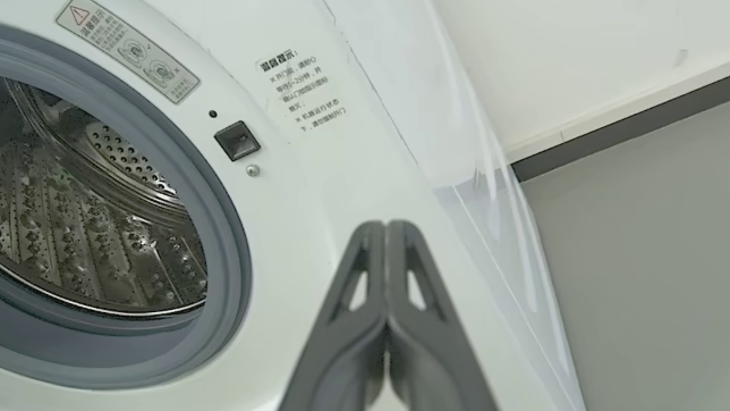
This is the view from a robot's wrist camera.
The estimated depth of point (251, 262) from the camera is 42.5 cm.
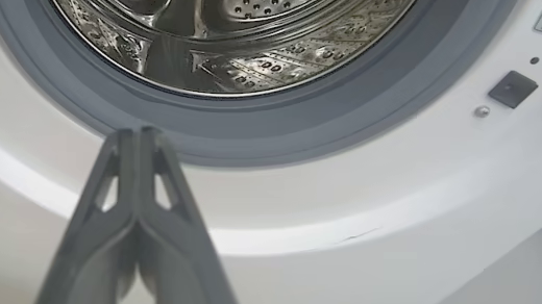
The estimated depth of point (335, 204) from the camera is 44.7 cm.
